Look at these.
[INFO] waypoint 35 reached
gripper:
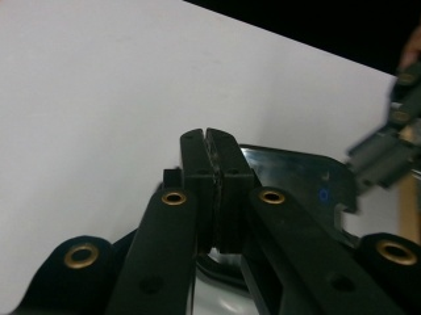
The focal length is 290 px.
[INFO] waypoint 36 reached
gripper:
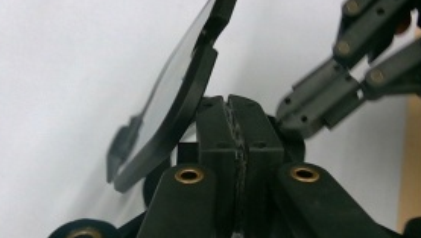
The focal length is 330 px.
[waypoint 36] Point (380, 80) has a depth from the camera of 150 mm.
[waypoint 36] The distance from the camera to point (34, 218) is 212 mm.
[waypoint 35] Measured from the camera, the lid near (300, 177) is 142 mm away.
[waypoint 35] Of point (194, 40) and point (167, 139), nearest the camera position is point (167, 139).
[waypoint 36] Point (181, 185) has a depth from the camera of 74 mm.
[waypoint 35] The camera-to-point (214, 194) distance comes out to 88 mm.
